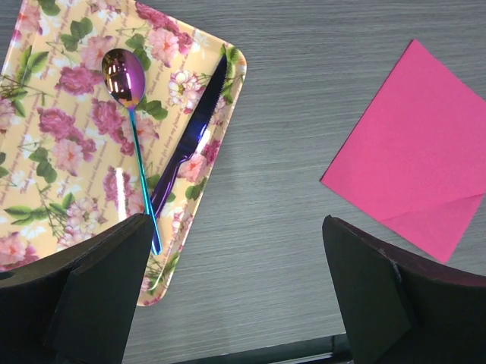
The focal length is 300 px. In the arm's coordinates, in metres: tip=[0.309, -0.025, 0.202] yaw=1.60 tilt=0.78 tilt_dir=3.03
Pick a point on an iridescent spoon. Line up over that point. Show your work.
Iridescent spoon: pixel (122, 70)
Going straight down, the gripper lands at: (214, 181)
Error right in the picture: about -0.086 m
Error up in the picture: about 0.107 m
Picture right, in the arm's axes = (cos(yaw), sin(yaw)) = (cos(1.60), sin(1.60)) = (-0.029, 1.000)
Picture up, in the arm's axes = (-sin(yaw), cos(yaw)) = (-1.000, -0.029)
Move = error right * picture right + error up * picture up = -0.086 * (-0.029, 1.000) + 0.107 * (-1.000, -0.029) = (-0.105, -0.089) m
Target = tip + move = (0.309, -0.025) + (-0.105, -0.089) = (0.204, -0.114) m
Distance to move = sqrt((-0.105)^2 + (-0.089)^2) = 0.138 m
Lined up before moving (within 0.02 m)? 0.138 >= 0.02, so no
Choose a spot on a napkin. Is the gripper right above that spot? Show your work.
Napkin: pixel (408, 166)
Going straight down, the gripper lands at: (214, 181)
Error right in the picture: about 0.242 m
Error up in the picture: about 0.016 m
Picture right, in the arm's axes = (cos(yaw), sin(yaw)) = (cos(1.60), sin(1.60)) = (-0.029, 1.000)
Picture up, in the arm's axes = (-sin(yaw), cos(yaw)) = (-1.000, -0.029)
Move = error right * picture right + error up * picture up = 0.242 * (-0.029, 1.000) + 0.016 * (-1.000, -0.029) = (-0.023, 0.242) m
Target = tip + move = (0.309, -0.025) + (-0.023, 0.242) = (0.286, 0.217) m
Distance to move = sqrt((-0.023)^2 + 0.242^2) = 0.243 m
Lined up (within 0.02 m)? 0.243 >= 0.02, so no
